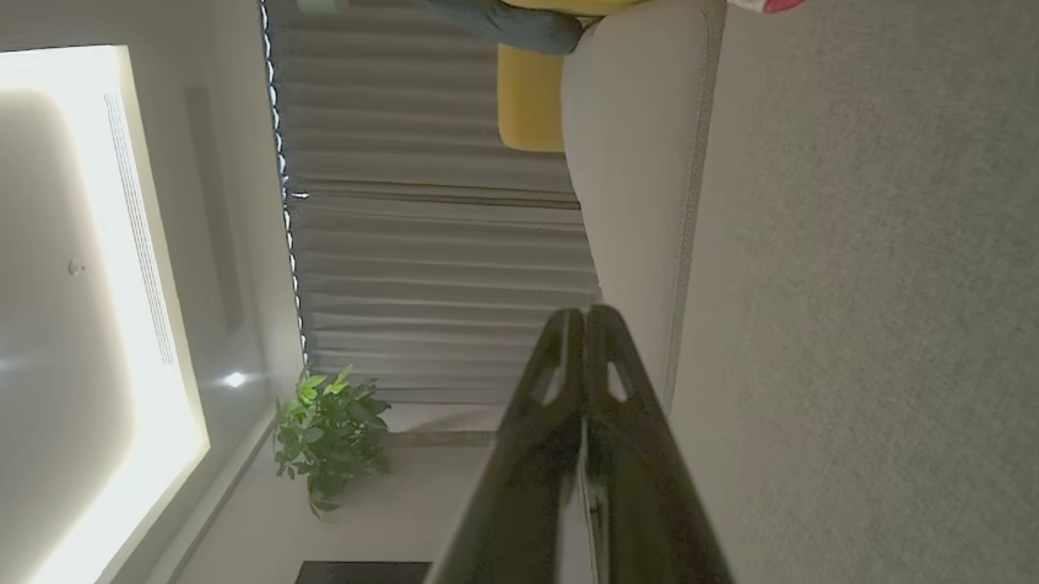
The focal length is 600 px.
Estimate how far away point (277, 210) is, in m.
3.89
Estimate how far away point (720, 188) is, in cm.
36.9
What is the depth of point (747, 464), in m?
0.30
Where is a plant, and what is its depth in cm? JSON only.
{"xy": [330, 430], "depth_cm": 350.2}
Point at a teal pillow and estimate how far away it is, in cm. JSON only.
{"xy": [544, 31], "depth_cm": 179.1}
